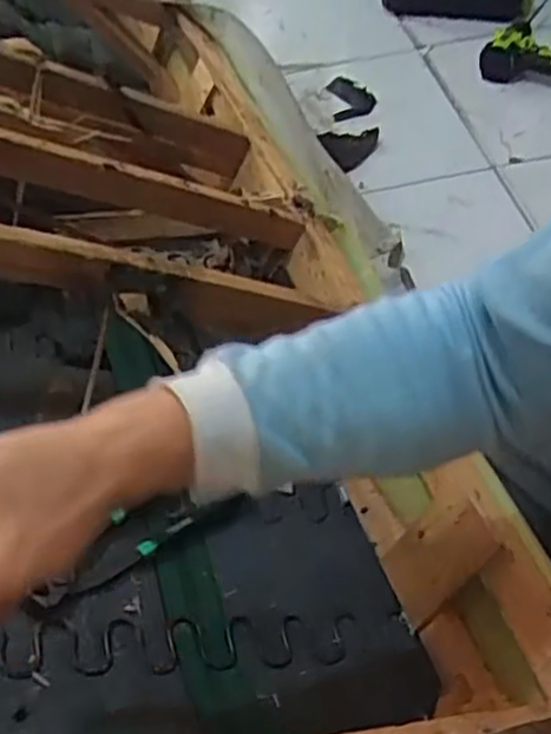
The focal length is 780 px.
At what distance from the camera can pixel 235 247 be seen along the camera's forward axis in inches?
34.58

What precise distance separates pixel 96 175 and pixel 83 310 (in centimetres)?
12.7

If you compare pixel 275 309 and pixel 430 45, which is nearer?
pixel 275 309

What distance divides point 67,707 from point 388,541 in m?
0.306

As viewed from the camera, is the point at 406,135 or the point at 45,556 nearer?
the point at 45,556

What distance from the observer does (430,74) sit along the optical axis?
1.391 m

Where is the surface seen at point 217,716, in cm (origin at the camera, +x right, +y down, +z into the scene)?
(-4.0, 23.8, 51.2)

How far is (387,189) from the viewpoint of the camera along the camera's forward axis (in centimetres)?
116.7

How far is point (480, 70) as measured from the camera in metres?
1.346

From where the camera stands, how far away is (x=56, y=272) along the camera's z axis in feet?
1.986

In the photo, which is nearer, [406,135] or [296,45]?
[406,135]

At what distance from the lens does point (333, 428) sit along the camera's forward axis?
390 mm

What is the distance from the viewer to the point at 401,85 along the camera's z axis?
4.511 ft

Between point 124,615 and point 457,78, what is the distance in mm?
1121

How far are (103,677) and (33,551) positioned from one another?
9.49 inches

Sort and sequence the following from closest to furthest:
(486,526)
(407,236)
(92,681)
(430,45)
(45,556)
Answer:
(45,556) < (92,681) < (486,526) < (407,236) < (430,45)

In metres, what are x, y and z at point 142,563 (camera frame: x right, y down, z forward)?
(-0.102, 0.151, 0.589)

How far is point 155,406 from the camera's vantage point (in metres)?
0.376

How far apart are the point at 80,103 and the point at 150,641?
592mm

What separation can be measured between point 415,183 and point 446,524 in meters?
0.689

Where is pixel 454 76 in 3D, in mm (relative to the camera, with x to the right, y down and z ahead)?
(308, -494, 1366)

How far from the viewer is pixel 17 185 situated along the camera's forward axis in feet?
2.399

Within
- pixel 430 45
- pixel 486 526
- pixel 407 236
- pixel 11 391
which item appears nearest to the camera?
pixel 486 526
